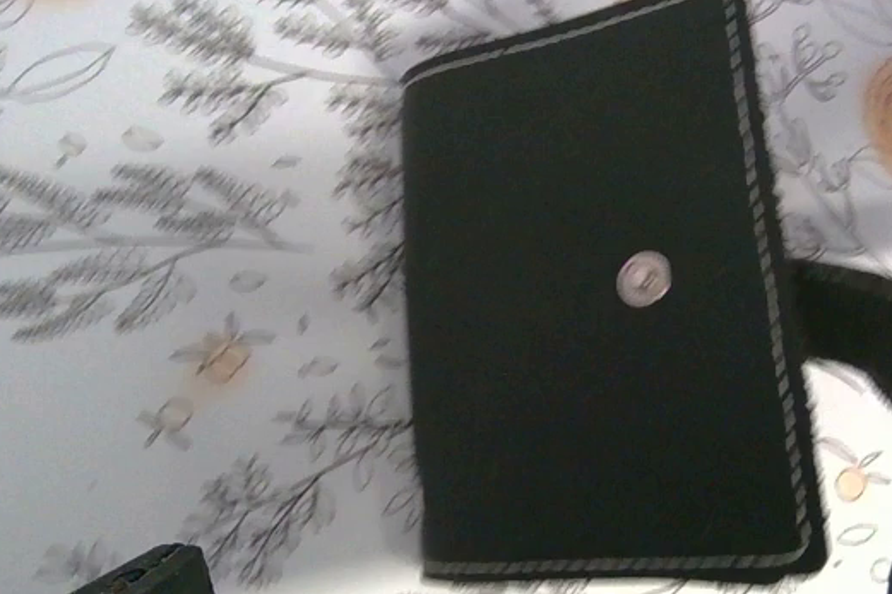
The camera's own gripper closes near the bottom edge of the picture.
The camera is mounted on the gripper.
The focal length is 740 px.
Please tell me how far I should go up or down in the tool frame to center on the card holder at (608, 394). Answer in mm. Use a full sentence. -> In the wrist camera image, the vertical offset of the card holder at (608, 394) from the gripper's pointing line is 4 mm up.
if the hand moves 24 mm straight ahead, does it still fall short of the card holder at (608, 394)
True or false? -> true
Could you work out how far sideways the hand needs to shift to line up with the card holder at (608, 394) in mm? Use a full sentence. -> In the left-right direction, the card holder at (608, 394) is displaced from the claw by 10 mm to the right.
